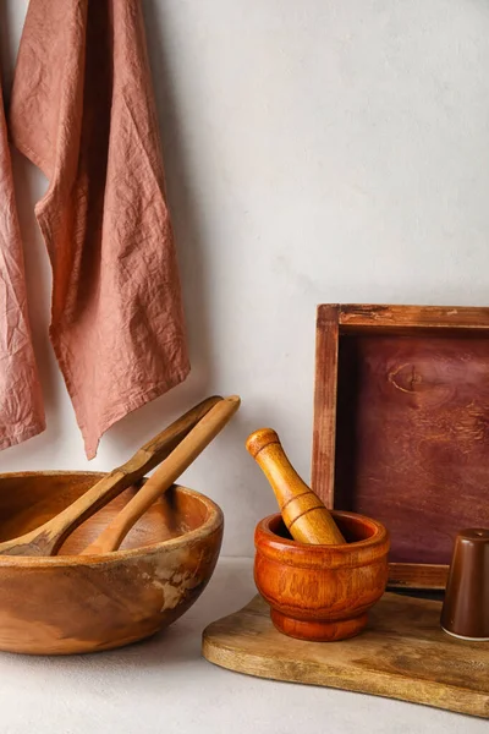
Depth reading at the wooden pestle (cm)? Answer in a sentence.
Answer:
I'd say 113.3 centimeters.
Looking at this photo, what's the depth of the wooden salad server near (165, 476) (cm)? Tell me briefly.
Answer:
Depth: 117.1 centimeters.
